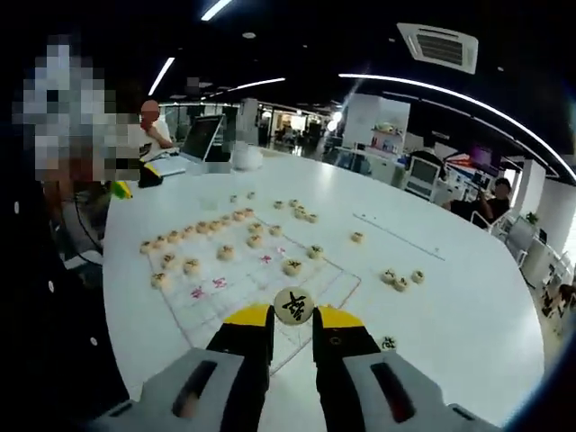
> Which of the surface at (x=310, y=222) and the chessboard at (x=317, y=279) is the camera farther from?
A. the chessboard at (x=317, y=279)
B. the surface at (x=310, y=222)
B.
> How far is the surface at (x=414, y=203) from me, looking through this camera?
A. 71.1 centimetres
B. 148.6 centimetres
A.
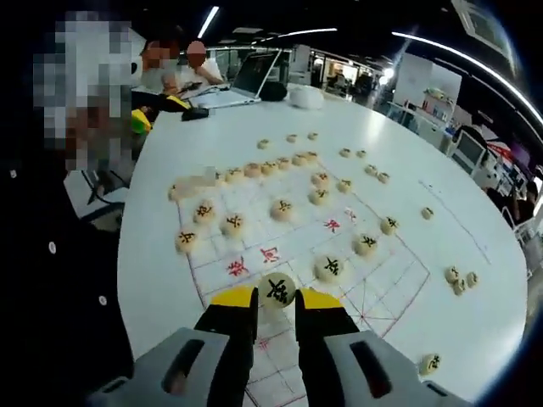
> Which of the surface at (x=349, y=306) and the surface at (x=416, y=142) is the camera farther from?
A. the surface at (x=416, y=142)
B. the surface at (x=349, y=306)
A.
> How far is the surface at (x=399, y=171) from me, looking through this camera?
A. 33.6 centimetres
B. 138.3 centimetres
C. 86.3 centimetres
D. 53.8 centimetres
A.
